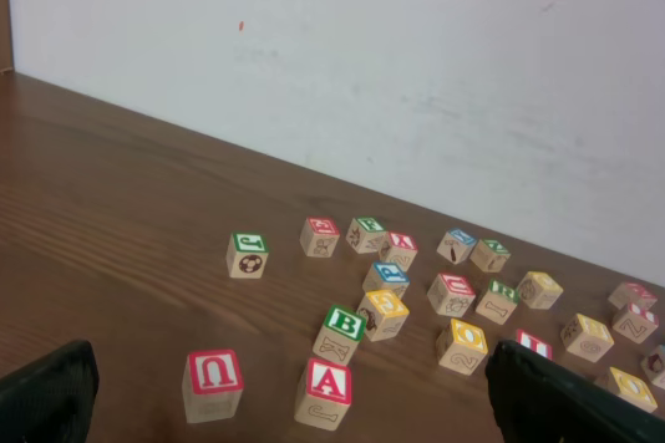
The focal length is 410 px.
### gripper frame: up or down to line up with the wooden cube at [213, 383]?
down

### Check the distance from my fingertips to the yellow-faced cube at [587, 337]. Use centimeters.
43.2 centimeters

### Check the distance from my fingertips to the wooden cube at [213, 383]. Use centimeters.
16.6 centimeters

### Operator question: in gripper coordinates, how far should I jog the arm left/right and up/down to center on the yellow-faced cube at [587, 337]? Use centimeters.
right 29.6 centimeters, down 20.7 centimeters

